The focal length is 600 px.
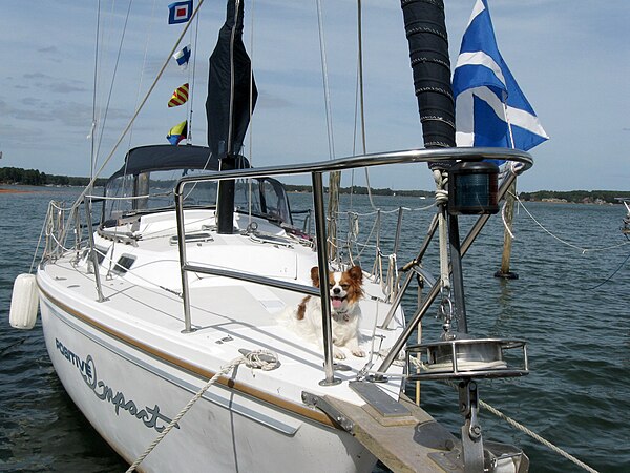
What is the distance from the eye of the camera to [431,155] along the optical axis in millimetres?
2289

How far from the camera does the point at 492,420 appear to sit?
604 centimetres

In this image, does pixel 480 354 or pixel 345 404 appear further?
pixel 345 404

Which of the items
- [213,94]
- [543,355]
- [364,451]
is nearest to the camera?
[364,451]

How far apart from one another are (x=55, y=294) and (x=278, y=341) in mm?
2512

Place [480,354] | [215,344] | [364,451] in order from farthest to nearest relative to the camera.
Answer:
[215,344] → [364,451] → [480,354]

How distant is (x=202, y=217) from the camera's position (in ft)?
22.5

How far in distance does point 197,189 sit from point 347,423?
5.06 meters

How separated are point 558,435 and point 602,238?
28.8 meters

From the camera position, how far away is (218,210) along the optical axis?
6055 mm

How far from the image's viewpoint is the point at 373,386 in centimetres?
299

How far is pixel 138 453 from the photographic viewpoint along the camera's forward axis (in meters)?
4.09

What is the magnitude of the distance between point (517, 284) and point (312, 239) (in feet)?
28.5

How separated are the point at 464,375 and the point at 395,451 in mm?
533

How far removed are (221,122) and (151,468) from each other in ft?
11.3

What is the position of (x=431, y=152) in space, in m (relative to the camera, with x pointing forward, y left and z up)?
(2.28, -0.44, 0.32)

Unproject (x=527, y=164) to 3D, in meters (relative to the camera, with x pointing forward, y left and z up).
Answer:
(2.55, -0.90, 0.30)

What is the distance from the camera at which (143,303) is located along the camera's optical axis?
446cm

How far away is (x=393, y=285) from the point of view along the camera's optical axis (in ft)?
17.8

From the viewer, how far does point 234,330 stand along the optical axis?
3809 millimetres

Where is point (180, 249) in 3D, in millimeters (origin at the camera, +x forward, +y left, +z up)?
(3666, 820, -80)

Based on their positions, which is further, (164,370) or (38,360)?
(38,360)

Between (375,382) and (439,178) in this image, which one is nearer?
(439,178)
